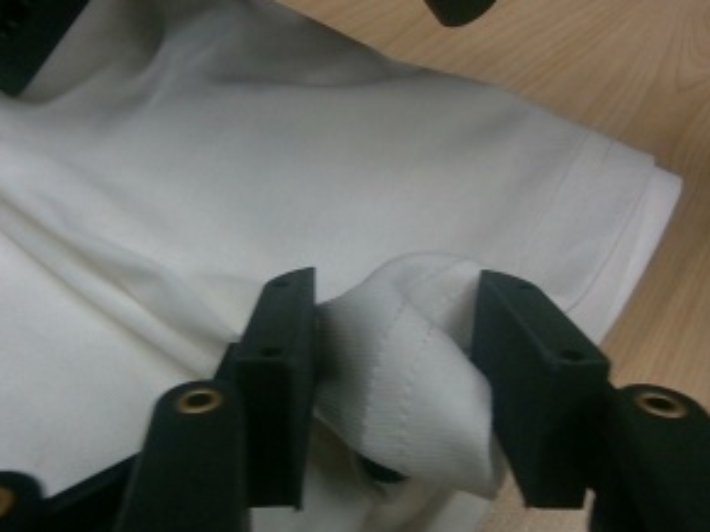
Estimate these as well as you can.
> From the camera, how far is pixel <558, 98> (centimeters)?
23.0 cm
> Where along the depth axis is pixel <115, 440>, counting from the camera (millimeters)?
94 mm
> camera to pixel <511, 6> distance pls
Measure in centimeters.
29.1 cm
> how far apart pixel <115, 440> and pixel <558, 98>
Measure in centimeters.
21.5 cm
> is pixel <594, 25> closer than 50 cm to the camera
Yes
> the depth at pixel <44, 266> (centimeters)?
11.8 cm
